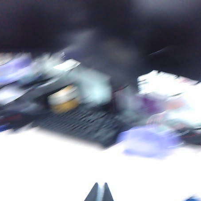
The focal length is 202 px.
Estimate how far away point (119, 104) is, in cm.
80.7
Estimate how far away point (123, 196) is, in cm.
54.1
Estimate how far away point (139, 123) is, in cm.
79.5
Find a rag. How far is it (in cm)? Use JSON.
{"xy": [148, 140], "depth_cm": 71.0}
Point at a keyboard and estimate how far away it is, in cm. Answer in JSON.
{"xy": [81, 124], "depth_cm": 79.3}
